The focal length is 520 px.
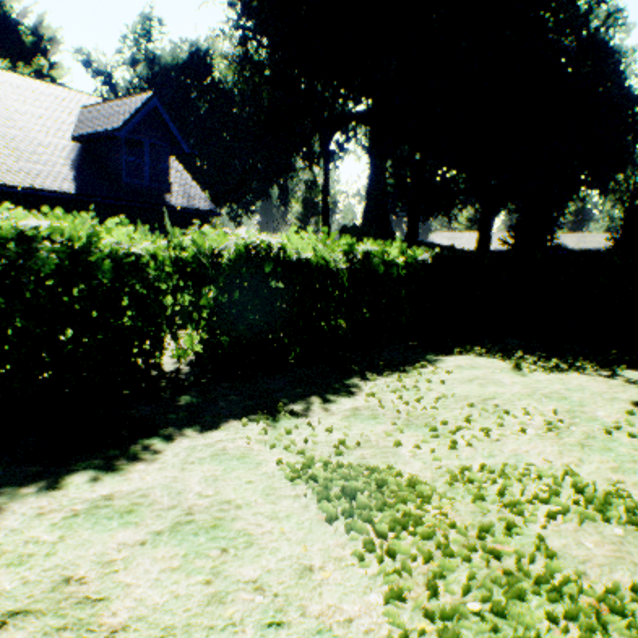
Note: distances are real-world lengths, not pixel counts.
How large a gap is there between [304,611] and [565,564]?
1.84 metres

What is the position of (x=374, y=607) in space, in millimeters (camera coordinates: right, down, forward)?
(317, 1668, 2815)

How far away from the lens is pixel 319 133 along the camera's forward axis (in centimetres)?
4738

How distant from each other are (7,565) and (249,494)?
1.86 meters

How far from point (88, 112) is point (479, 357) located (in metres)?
16.6

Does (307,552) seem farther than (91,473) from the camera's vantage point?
No

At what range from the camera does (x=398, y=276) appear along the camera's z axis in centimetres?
1285

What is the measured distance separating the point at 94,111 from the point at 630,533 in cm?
2059

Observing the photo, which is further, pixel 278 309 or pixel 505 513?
pixel 278 309

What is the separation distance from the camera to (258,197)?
77340mm

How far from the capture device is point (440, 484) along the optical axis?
5234 mm

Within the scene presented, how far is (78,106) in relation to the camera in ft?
67.2

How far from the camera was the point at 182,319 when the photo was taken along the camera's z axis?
298 inches

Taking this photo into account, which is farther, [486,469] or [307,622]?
[486,469]

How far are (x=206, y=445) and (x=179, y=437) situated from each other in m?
0.40

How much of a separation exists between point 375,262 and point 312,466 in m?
7.36

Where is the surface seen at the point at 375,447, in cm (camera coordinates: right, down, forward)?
(67, 157, 616)

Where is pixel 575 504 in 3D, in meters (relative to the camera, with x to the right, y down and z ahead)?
(2.34, 1.71, 4.72)

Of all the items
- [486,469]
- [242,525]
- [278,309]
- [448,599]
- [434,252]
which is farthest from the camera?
[434,252]

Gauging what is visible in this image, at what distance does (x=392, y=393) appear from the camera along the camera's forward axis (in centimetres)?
807

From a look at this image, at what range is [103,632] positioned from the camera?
2689 millimetres

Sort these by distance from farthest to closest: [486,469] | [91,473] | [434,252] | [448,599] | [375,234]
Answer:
1. [375,234]
2. [434,252]
3. [486,469]
4. [91,473]
5. [448,599]

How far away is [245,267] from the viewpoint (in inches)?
330
